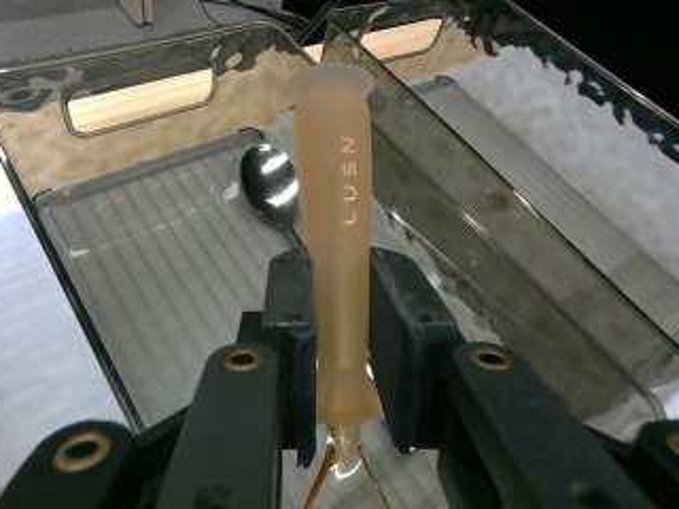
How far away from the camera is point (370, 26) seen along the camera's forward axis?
0.303m

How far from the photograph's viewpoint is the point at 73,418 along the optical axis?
18.4cm

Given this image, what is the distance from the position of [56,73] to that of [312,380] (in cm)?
20.5

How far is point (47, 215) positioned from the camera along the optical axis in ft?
0.765

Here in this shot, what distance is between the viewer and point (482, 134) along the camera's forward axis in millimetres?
373

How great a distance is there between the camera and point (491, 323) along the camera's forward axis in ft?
0.706

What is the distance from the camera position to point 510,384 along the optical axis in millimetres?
65

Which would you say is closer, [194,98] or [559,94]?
[194,98]

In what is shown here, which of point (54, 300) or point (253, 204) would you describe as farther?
point (253, 204)

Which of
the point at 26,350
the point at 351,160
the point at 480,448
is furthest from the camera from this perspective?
the point at 26,350

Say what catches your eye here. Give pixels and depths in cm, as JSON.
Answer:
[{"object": "pale orange handle", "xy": [332, 213], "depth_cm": 8.6}, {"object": "metal spoon", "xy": [266, 185], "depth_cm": 25.9}]

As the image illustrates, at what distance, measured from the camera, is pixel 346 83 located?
96 millimetres

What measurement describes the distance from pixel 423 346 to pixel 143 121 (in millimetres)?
236

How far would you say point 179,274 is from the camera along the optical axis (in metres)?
0.235

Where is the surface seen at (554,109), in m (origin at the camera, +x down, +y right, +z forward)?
(-0.106, 0.155, 0.347)

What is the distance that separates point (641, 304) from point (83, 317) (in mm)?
317

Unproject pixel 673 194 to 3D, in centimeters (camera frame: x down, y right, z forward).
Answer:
(-3.8, 21.1, 30.8)
